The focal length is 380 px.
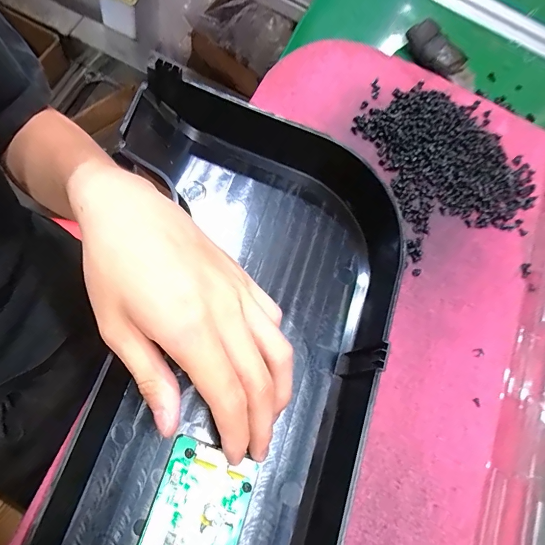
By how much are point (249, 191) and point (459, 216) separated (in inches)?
6.38

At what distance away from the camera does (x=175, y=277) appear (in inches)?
6.76

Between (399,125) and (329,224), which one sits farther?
(399,125)

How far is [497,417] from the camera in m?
0.26

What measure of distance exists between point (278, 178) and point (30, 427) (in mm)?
355

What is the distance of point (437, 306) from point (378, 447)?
10.6cm

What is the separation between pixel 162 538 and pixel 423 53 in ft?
1.33

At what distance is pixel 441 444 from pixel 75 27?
4.247 ft

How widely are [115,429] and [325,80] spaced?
0.968 feet

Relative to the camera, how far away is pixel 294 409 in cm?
22.7

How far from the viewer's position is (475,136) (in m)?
0.32

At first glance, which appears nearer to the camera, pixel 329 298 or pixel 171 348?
pixel 171 348

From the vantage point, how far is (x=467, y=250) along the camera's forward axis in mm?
297

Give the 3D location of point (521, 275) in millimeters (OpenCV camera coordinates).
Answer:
(182, 4, 304)

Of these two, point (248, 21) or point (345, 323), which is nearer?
point (345, 323)

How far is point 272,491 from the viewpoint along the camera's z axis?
0.685ft

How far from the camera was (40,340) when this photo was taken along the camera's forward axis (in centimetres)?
37.0

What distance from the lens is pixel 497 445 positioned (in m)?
0.26

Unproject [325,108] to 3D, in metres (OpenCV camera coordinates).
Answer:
(0.039, -0.127, 0.314)

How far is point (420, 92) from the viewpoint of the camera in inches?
13.01

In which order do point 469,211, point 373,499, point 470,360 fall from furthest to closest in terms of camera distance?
1. point 469,211
2. point 470,360
3. point 373,499

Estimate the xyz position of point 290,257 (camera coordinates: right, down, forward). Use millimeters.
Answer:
(11, -9, 267)

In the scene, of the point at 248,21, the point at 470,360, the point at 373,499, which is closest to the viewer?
the point at 373,499
